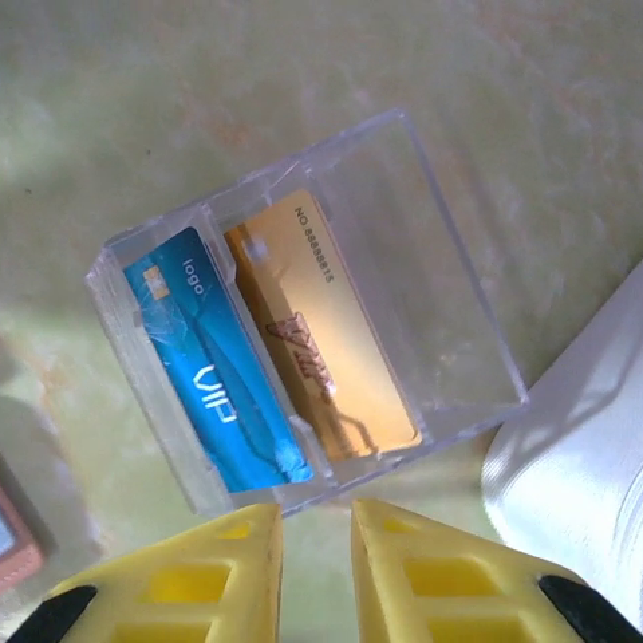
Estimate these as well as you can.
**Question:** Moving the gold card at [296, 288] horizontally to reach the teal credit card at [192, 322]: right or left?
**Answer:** left

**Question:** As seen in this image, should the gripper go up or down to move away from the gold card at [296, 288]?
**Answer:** down

